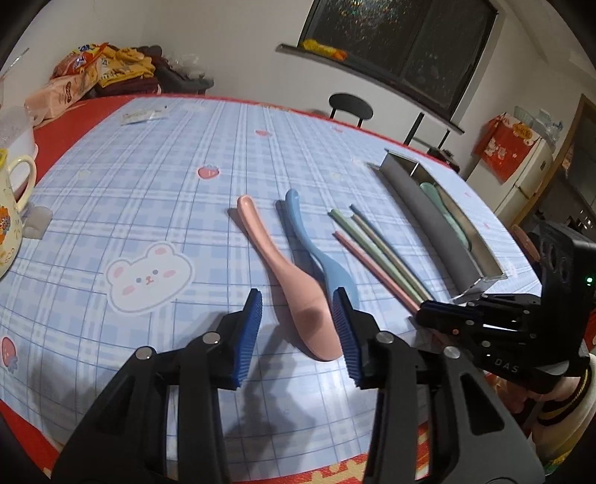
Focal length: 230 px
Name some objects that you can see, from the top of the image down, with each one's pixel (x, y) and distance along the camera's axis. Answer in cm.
1. black chair: [352, 104]; 102.4 cm
2. green spoon: [430, 190]; 35.0 cm
3. chopstick: [373, 232]; 24.2 cm
4. chopstick: [371, 249]; 21.8 cm
5. grey rectangular box: [472, 272]; 20.2 cm
6. blue spoon: [336, 276]; 15.6 cm
7. chopstick: [395, 289]; 19.1 cm
8. pink spoon: [308, 305]; 13.9 cm

